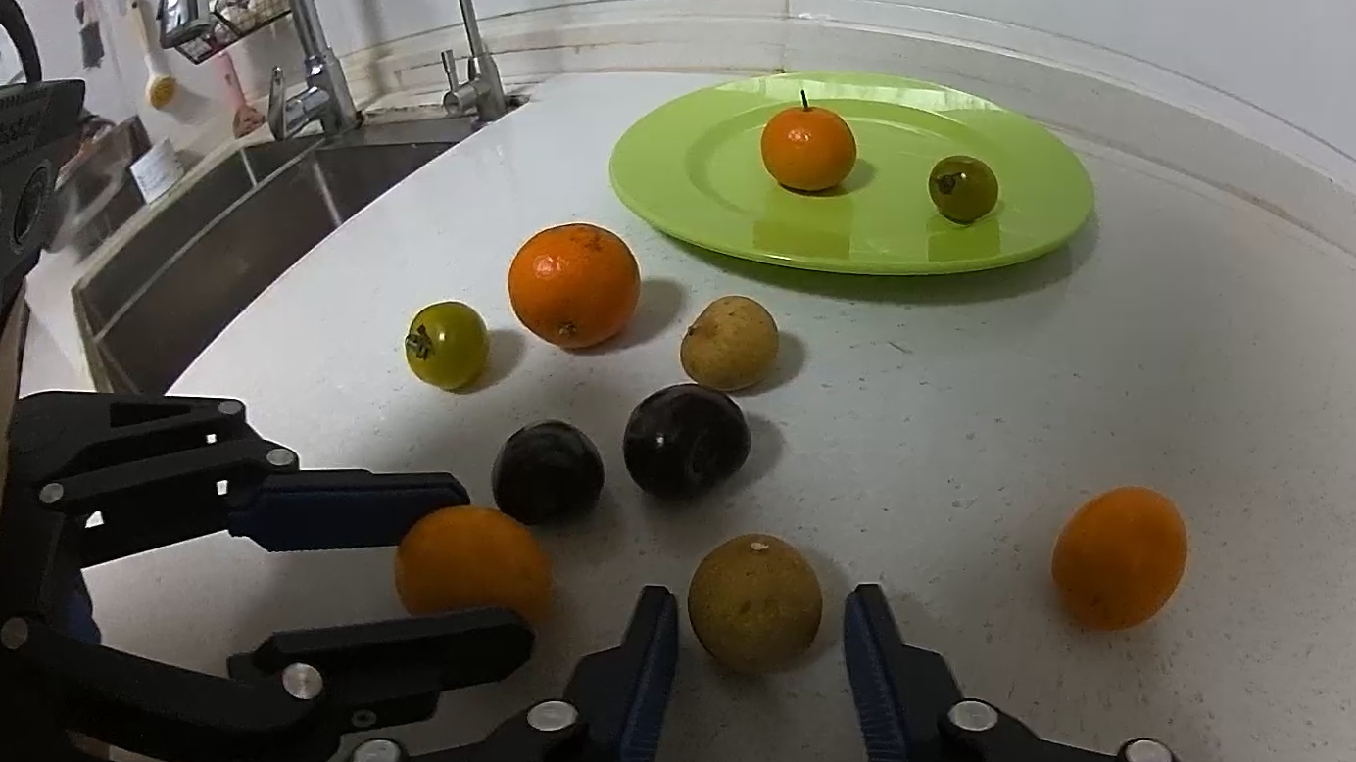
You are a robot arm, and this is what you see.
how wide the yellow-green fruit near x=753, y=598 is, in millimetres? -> roughly 26 millimetres
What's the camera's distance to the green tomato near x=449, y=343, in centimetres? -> roughly 16.8 centimetres
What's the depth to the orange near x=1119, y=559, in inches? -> roughly 4.3 inches
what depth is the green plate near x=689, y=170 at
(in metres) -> roughly 0.253 metres
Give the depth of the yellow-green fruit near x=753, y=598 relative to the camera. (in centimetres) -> roughly 10.9 centimetres
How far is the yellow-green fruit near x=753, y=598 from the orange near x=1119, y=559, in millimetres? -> roughly 77 millimetres
